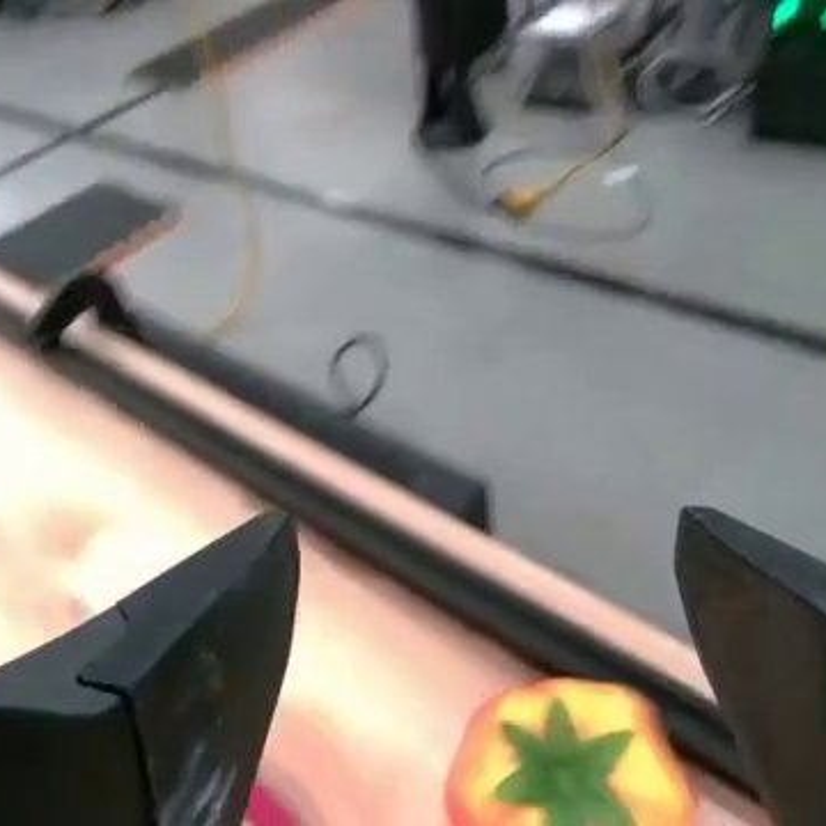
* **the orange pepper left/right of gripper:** Right
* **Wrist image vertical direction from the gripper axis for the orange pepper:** Down
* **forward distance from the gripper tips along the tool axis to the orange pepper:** 3.4 in
